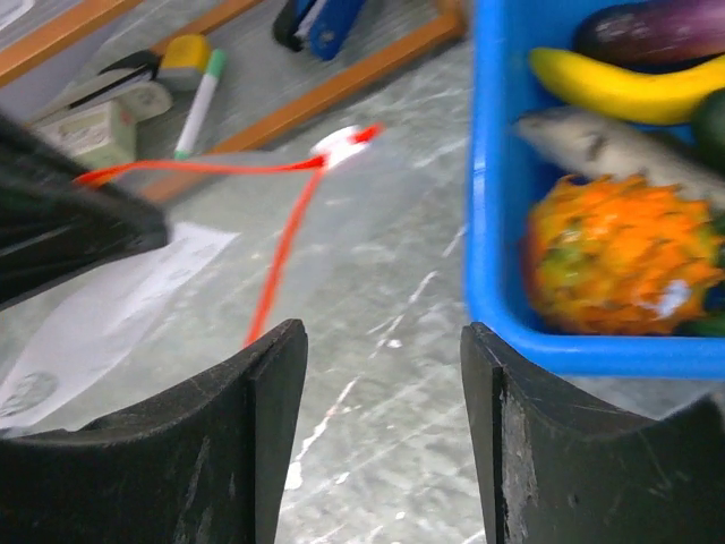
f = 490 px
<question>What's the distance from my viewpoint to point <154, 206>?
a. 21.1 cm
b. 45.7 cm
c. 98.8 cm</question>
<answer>a. 21.1 cm</answer>
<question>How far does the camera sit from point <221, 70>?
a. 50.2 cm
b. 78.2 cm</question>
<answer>a. 50.2 cm</answer>
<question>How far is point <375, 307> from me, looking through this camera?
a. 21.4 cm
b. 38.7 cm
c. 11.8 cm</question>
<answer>b. 38.7 cm</answer>
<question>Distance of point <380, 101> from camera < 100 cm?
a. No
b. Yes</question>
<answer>b. Yes</answer>
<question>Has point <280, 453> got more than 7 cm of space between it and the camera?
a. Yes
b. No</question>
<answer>a. Yes</answer>
